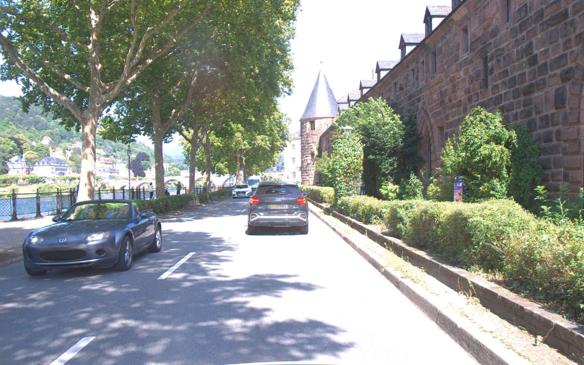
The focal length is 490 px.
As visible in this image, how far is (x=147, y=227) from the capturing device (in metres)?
9.97

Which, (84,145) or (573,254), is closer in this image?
(573,254)

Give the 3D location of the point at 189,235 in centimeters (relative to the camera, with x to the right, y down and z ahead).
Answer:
(-305, 153, 1403)

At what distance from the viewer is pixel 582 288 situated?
169 inches

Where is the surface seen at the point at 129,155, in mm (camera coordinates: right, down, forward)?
(-10955, -1499, 32138)

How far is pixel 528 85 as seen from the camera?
16.9 meters

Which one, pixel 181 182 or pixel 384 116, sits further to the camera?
pixel 181 182

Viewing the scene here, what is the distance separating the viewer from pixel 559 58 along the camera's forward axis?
597 inches

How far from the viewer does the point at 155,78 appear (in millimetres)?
32702

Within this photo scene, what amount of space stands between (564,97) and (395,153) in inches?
608

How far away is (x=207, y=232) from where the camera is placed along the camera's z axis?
587 inches

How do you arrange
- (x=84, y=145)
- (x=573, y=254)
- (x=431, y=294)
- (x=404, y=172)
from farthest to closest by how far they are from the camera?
(x=404, y=172) > (x=84, y=145) > (x=431, y=294) > (x=573, y=254)

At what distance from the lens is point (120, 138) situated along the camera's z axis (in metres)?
48.2

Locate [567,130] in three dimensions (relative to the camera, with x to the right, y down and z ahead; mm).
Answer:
(8170, -1394, 14809)

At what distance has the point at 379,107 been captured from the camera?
32.9 metres

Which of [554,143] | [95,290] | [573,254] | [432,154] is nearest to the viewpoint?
[573,254]

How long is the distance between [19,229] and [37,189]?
23.9 feet

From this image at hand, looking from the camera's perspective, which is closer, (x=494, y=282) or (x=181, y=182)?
(x=494, y=282)

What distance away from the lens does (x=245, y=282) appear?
7.47 metres

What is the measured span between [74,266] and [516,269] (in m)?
7.63

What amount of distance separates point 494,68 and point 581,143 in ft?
20.3

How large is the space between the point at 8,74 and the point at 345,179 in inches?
915

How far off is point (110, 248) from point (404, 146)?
22.7 meters
